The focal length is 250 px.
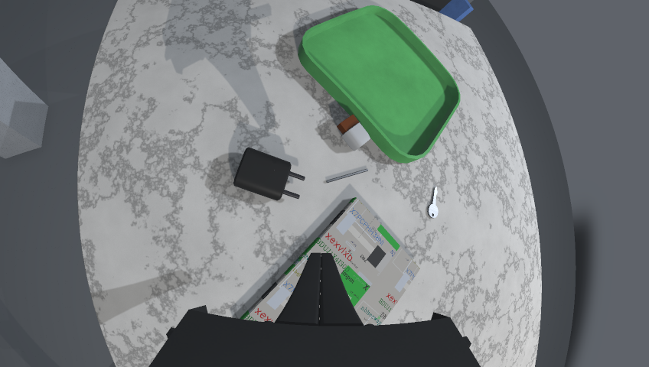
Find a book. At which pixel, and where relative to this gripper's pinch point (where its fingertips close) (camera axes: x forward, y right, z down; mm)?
(358, 264), offset (74, 37, 31)

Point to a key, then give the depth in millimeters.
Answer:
(432, 206), 304 millimeters

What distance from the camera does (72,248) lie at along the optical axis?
60.8cm

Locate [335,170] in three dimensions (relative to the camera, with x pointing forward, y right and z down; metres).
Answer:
(0.266, 0.012, -0.014)

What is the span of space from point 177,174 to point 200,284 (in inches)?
4.14

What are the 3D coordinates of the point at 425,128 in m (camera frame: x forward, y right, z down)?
(0.329, 0.146, -0.079)

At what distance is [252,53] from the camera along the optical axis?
25.8 centimetres

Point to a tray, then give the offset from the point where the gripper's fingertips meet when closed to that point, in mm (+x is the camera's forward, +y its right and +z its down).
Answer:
(383,79), offset (148, 84, -198)

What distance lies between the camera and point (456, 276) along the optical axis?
303 mm

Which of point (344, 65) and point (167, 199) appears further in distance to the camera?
point (344, 65)

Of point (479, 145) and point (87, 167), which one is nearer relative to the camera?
point (87, 167)

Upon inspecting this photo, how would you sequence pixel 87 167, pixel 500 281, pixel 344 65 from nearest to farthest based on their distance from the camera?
1. pixel 87 167
2. pixel 344 65
3. pixel 500 281

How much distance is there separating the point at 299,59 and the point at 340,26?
4.03 inches

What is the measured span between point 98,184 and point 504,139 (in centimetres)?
67.7

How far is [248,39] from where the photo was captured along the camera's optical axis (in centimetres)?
26.0

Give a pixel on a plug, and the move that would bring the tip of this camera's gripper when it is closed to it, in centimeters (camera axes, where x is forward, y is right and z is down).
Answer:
(264,174), offset (4.6, -5.1, -6.0)

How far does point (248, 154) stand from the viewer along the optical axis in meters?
0.214

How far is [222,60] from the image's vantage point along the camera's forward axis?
0.796 ft

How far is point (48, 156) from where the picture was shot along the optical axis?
0.607 metres

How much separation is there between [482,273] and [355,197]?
270 millimetres

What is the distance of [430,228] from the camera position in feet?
0.982
